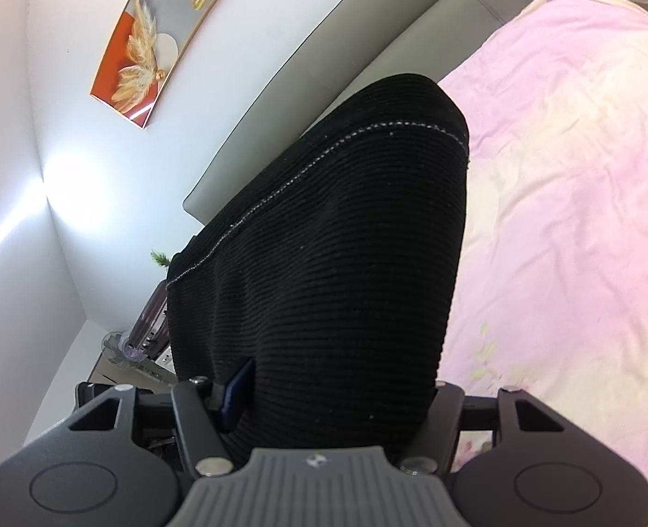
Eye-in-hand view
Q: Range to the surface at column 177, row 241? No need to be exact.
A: 199 centimetres
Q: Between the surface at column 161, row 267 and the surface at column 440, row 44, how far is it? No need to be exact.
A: 208 centimetres
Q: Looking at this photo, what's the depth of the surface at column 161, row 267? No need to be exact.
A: 218 centimetres
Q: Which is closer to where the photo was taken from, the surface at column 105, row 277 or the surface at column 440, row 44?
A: The surface at column 440, row 44
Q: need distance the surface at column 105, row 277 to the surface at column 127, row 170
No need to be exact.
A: 114 centimetres
